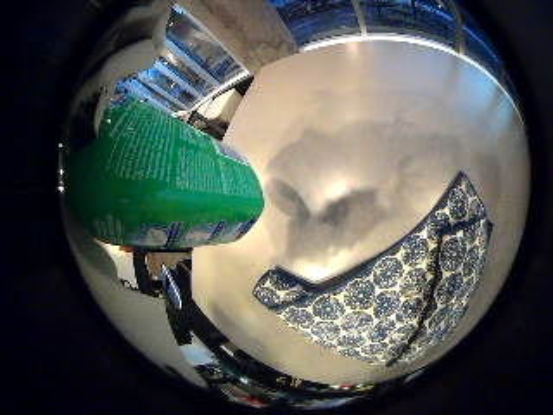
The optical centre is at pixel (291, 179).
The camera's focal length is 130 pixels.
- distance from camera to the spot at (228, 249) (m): 0.233
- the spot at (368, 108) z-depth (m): 0.195
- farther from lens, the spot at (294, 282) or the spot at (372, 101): spot at (372, 101)
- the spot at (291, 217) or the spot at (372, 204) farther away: spot at (291, 217)
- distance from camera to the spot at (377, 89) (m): 0.197
